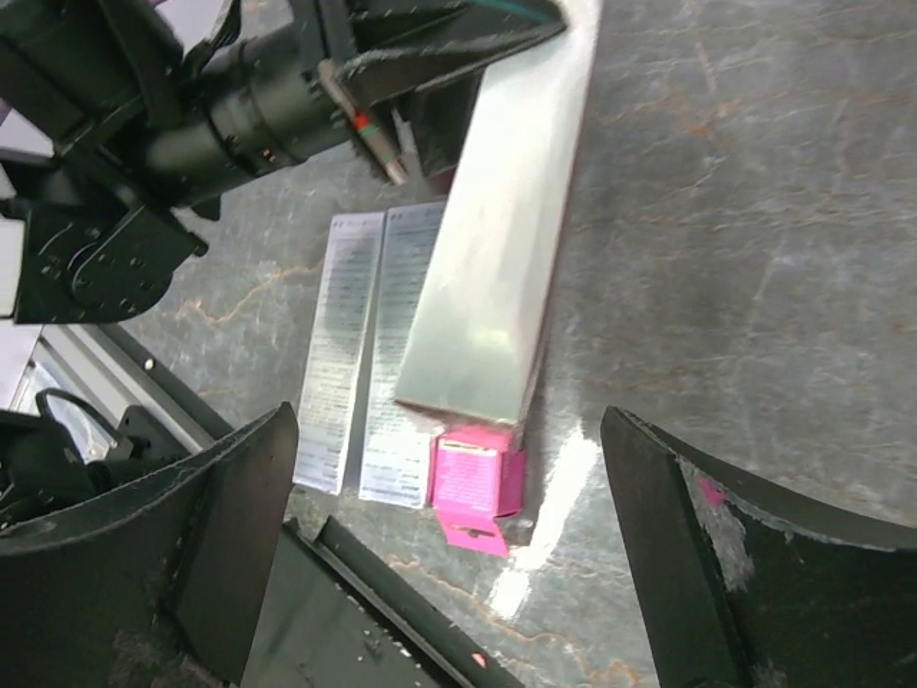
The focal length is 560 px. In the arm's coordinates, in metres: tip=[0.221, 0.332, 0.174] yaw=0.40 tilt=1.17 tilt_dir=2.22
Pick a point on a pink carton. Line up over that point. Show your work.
Pink carton: pixel (479, 465)
Where the gripper would land: (481, 428)
Gap right in the image ~ -0.057 m
Gap up in the image ~ -0.007 m
Image right, in the arm's axes = (cos(yaw), sin(yaw)) = (cos(0.40), sin(0.40)) = (0.921, 0.389)
Image up, in the arm's axes = (-sin(yaw), cos(yaw)) = (-0.389, 0.921)
Move = gap right * image right + gap up * image up = -0.057 * (0.921, 0.389) + (-0.007) * (-0.389, 0.921) = (-0.050, -0.029) m
New position = tip + move = (0.221, 0.332) + (-0.050, -0.029) = (0.171, 0.303) m
Length of the move = sqrt((-0.050)**2 + (-0.029)**2) = 0.058 m
Lined up before moving (within 0.02 m)? 0.058 >= 0.02, so no
